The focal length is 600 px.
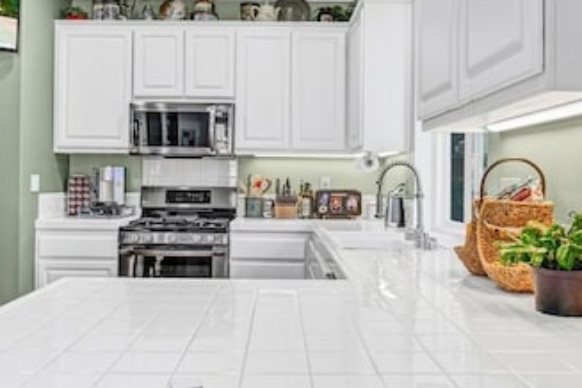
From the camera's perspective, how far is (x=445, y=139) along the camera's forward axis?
3420mm

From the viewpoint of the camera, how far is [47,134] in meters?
4.15

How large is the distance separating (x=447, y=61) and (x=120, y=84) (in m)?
2.96

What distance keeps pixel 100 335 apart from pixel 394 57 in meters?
2.83

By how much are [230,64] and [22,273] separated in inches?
76.7

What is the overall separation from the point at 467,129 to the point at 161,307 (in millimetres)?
1287

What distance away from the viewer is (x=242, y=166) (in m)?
4.61

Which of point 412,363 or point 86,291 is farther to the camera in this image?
point 86,291

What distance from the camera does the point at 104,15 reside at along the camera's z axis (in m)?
4.24

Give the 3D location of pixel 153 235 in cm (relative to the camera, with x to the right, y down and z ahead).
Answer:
(-90, 27, 394)

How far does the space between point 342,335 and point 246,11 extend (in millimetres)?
3562

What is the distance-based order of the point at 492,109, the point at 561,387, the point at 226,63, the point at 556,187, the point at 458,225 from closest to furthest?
the point at 561,387
the point at 492,109
the point at 556,187
the point at 458,225
the point at 226,63

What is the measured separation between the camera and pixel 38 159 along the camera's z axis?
13.1 ft

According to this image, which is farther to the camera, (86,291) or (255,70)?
(255,70)

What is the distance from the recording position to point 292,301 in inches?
58.6

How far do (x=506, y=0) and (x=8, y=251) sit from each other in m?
3.39

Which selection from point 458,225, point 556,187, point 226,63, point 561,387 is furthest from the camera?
point 226,63

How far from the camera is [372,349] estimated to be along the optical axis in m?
1.06

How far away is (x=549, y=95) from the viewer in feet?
4.20

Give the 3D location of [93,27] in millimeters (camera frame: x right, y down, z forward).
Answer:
(-1384, -1165, 4162)

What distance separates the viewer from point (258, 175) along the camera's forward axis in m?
4.61

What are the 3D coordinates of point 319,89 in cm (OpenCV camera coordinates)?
(20, -73, 424)

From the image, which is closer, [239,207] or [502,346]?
[502,346]
